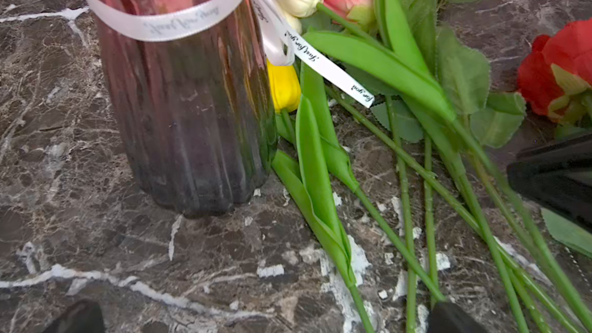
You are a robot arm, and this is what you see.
gripper move toward the banded vase at <187, 113> = 1.3 inches left, 0.9 inches up, 2.9 inches forward
fingertip plane to the yellow tulip at <283, 85> = 7.2 inches
left or right the yellow tulip at <283, 85> = right
